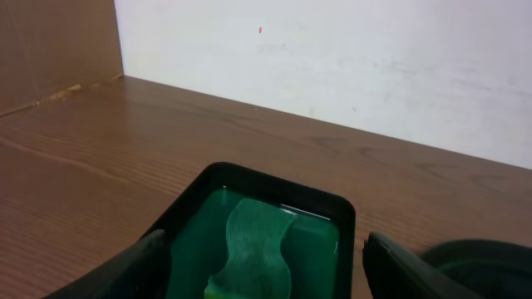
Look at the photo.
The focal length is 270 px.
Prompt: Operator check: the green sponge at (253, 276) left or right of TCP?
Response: Left

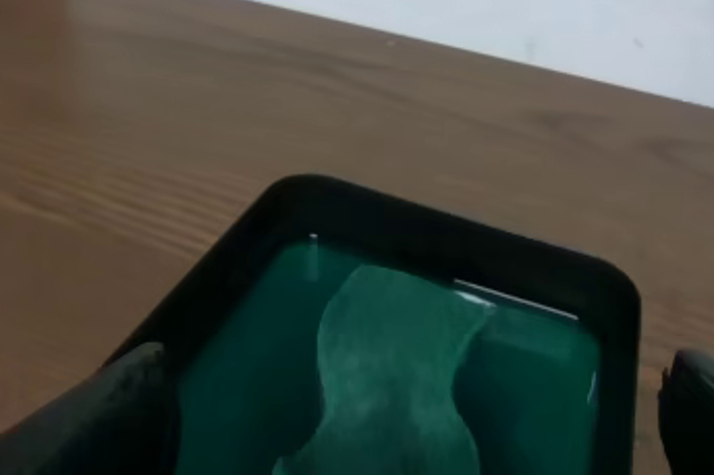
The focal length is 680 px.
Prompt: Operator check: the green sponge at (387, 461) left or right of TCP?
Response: Left

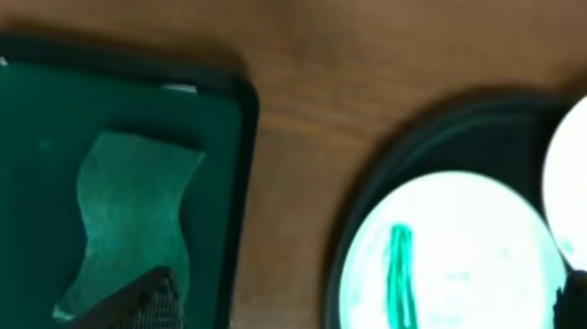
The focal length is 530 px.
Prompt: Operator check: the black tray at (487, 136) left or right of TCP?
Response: Right

